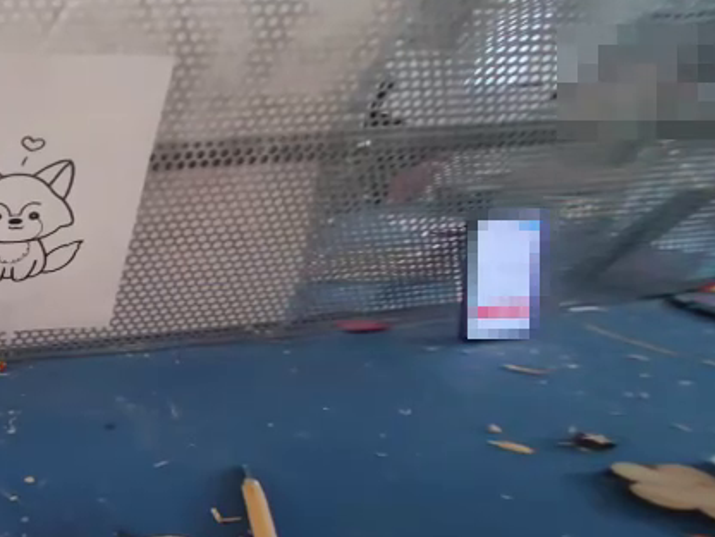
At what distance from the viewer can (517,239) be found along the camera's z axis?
850 millimetres

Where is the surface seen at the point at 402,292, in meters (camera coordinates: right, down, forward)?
(0.056, 0.036, 0.849)

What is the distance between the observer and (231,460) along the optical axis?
43.6 centimetres

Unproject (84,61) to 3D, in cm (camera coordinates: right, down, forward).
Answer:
(-16.0, -20.6, 41.6)

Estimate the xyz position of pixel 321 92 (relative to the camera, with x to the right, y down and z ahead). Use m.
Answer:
(-0.024, -0.189, 0.573)

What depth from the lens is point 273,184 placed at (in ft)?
1.966

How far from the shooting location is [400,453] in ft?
1.700

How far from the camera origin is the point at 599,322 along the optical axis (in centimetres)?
94.6

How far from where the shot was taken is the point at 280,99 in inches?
21.64

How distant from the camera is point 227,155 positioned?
0.543m

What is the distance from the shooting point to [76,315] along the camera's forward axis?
517 mm

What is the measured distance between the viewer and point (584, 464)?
57.5cm
